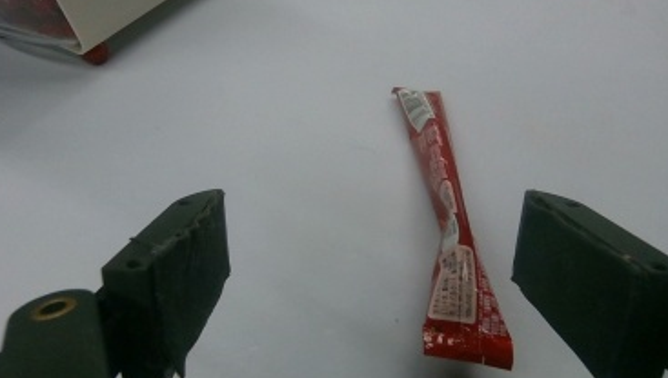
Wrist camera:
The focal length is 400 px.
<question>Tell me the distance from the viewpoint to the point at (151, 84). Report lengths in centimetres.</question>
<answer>That's 23.6cm.</answer>
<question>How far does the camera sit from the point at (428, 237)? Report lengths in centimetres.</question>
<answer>That's 16.6cm.</answer>
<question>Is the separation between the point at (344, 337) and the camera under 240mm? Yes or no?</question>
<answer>Yes</answer>
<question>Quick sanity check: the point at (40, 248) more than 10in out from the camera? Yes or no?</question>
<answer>No</answer>
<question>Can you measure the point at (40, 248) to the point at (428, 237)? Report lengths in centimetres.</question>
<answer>My estimate is 16.4cm.</answer>
